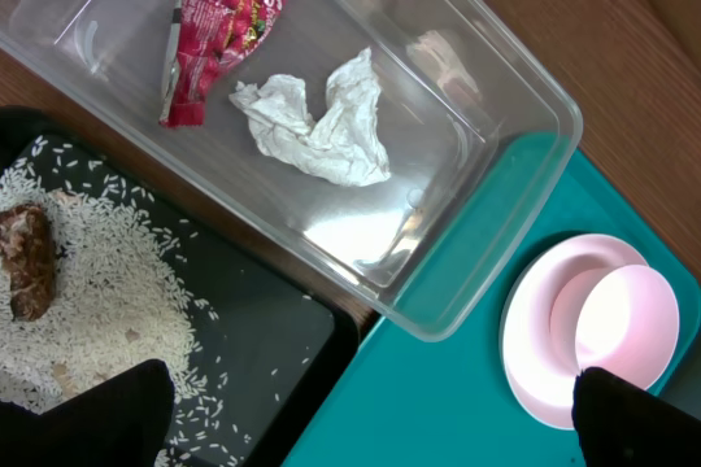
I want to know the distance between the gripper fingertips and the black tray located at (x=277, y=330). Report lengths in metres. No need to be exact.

0.25 m.

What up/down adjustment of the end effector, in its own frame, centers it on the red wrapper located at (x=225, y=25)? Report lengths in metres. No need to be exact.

Up by 0.07 m.

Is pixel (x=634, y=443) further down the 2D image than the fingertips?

Yes.

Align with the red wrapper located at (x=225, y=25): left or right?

Left.

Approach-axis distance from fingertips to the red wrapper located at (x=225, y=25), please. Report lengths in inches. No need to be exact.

9 in.

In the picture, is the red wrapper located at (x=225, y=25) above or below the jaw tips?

Above.

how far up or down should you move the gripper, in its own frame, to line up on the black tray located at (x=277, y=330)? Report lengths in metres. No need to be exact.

Down by 0.14 m.

